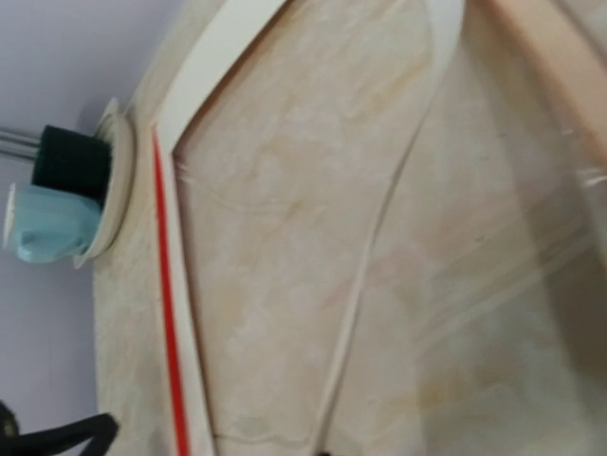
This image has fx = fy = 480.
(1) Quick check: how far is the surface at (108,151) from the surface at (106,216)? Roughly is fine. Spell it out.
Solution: Twelve centimetres
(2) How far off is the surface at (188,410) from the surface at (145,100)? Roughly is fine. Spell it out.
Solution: Thirty-eight centimetres
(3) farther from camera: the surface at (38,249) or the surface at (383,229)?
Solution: The surface at (38,249)
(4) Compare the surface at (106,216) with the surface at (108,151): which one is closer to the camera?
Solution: The surface at (106,216)
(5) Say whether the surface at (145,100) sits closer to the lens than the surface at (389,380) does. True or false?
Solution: False
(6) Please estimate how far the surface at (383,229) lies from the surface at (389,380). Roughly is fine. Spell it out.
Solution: Seven centimetres
